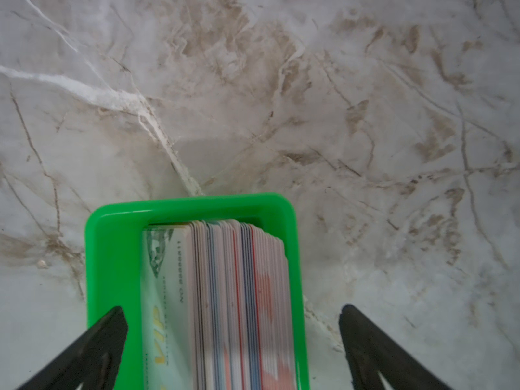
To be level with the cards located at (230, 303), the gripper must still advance 5 millimetres.
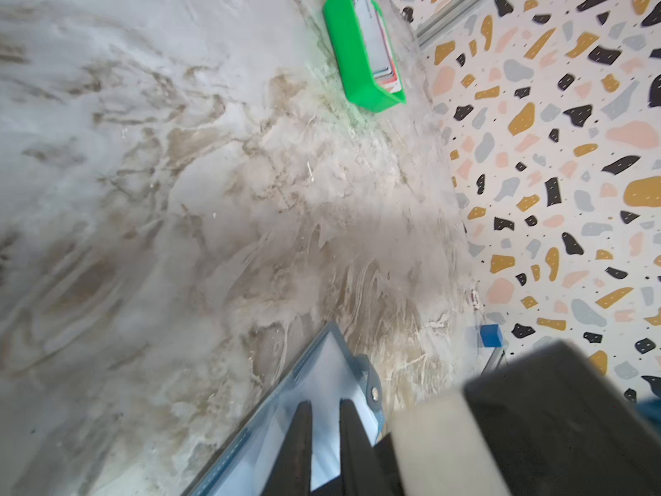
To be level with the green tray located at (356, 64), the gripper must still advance 316 millimetres.
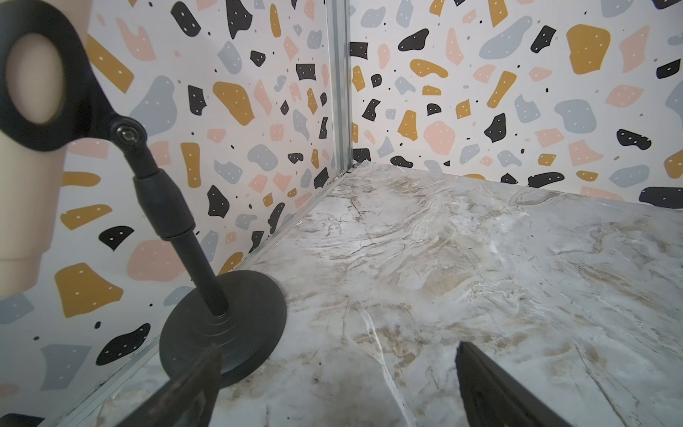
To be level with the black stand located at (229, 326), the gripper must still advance 93 millimetres.
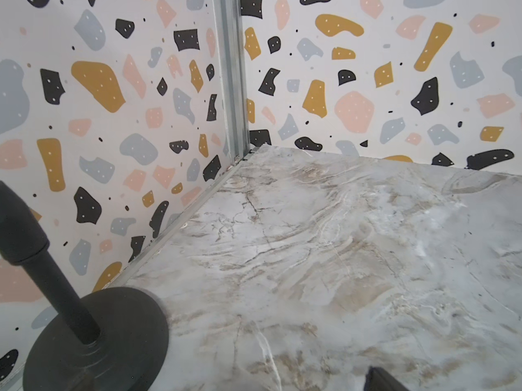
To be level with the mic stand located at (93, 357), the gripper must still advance 89 millimetres.
